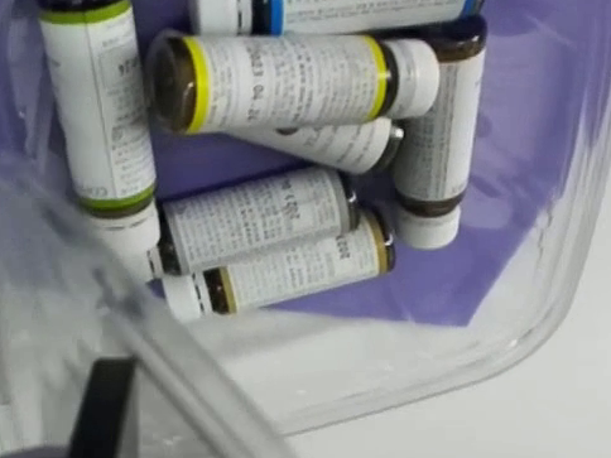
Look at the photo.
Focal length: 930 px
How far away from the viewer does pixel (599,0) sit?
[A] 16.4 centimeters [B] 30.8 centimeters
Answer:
[B] 30.8 centimeters
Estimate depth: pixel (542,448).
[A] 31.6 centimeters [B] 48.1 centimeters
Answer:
[B] 48.1 centimeters
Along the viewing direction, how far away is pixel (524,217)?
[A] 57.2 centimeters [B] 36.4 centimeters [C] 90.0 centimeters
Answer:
[B] 36.4 centimeters
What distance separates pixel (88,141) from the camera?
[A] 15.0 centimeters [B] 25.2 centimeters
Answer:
[B] 25.2 centimeters
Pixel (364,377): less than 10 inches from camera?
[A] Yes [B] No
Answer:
[B] No
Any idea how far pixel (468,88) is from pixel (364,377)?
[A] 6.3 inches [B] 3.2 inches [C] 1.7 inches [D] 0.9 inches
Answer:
[A] 6.3 inches
